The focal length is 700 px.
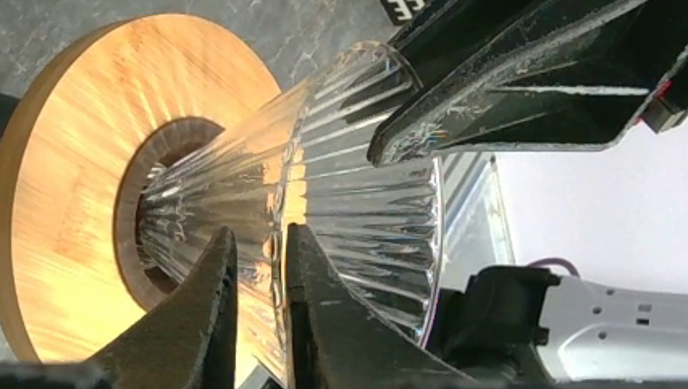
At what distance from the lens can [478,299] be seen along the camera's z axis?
21.75 inches

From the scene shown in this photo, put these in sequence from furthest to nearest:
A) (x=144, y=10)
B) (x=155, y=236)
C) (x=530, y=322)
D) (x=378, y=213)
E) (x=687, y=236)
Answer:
(x=687, y=236)
(x=530, y=322)
(x=144, y=10)
(x=378, y=213)
(x=155, y=236)

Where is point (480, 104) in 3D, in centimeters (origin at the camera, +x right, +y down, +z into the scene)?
(3.6, -2.5, 19.3)

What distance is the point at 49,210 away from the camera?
161 millimetres

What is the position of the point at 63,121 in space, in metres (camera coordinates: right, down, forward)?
(-0.068, -0.018, 0.163)

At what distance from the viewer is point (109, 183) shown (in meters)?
0.175

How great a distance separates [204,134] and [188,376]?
5.46 inches

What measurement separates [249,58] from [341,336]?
15.2cm

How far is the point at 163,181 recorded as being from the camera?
0.624 feet

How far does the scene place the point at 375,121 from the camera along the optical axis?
0.655 feet

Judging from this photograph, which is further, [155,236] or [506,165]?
[506,165]

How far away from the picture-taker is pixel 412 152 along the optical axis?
20.0 cm

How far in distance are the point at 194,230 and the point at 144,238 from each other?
0.058 feet

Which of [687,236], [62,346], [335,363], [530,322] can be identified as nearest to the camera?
[335,363]

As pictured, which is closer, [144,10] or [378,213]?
[378,213]

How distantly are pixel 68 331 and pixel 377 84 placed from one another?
104 millimetres

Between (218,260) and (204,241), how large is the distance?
5.8 cm

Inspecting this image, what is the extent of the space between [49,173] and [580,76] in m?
0.143

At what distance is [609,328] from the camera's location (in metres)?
0.494

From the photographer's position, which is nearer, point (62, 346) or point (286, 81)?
point (62, 346)

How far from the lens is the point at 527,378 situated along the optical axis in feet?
1.726

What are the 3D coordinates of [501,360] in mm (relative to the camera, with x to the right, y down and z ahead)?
(112, 120, 528)

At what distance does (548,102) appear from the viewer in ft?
0.677
